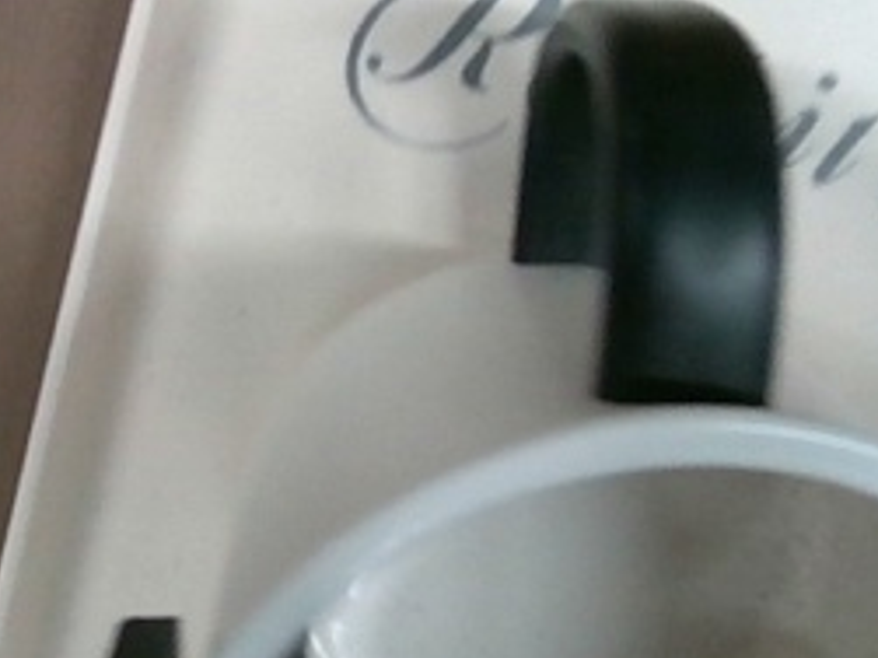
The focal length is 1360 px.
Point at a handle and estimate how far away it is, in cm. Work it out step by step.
Position in the image: (648, 148)
Edges: (644, 401), (655, 2)
Size in pixels = √((655 − 644)² + (401 − 2)²) = 399 px
Actual size ≈ 3.9 cm
Distance = focal length × actual size ÷ size in pixels = 1360 × 3.9 ÷ 399 = 13.3 cm
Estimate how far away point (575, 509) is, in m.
0.19
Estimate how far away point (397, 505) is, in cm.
11.9
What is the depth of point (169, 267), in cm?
19.2
